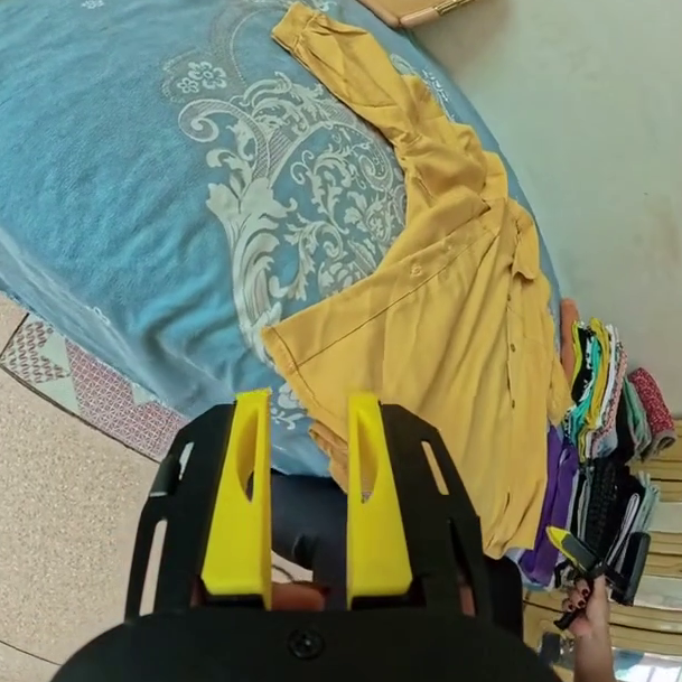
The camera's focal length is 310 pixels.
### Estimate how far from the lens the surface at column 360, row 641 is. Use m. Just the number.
0.038

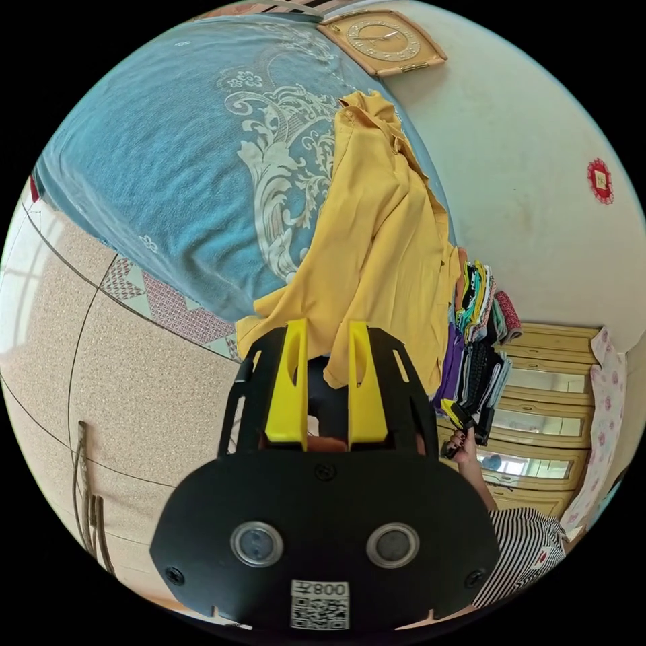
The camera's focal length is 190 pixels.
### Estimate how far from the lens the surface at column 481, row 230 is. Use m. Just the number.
0.823

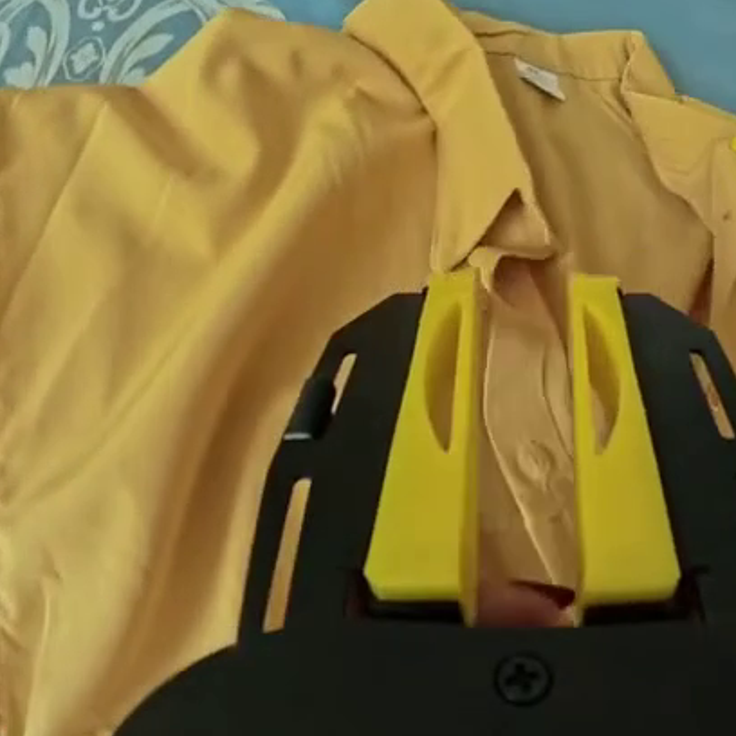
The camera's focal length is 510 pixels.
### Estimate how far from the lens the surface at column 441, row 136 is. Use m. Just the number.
0.247

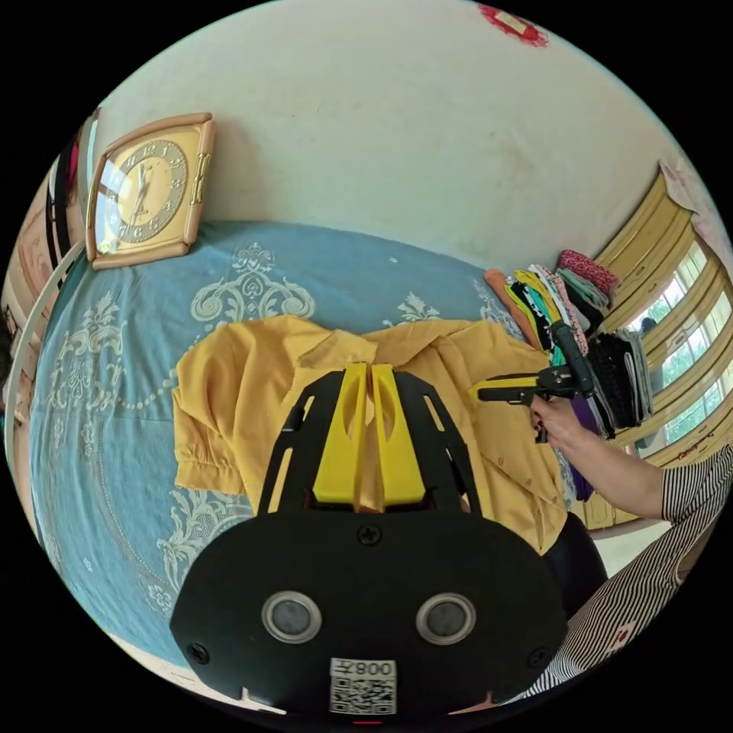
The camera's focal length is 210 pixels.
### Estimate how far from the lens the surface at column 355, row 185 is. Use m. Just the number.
0.485

